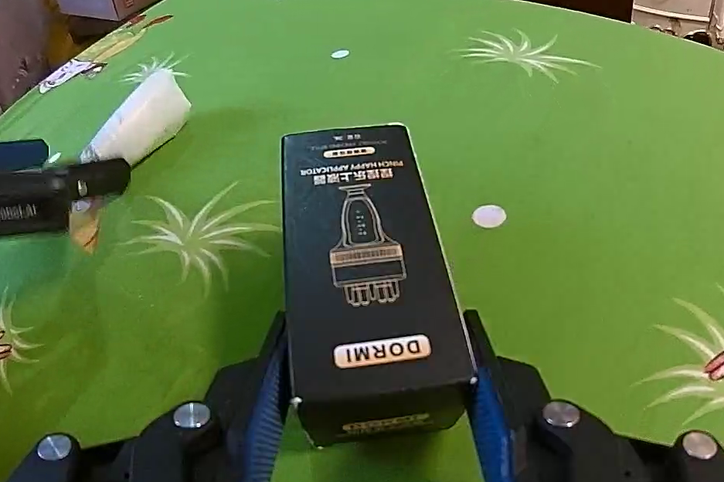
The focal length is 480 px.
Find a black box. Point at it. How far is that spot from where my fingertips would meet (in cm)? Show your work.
Where the fingertips would meet: pixel (383, 340), depth ~ 12.9 cm
Black box: pixel (377, 333), depth ~ 9.8 cm
Ahead = object depth - fingertip depth = 9.8 - 12.9 = -3.1 cm
Right of the fingertips ~ -0.1 cm
Down from the fingertips ~ -1.0 cm
Straight-line distance = sqrt(ahead**2 + right**2 + down**2) = sqrt((-3.1)**2 + (-0.1)**2 + (-1.0)**2) = 3.3 cm
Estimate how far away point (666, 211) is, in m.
0.164
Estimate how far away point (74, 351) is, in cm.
15.7
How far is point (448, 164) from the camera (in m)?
0.200
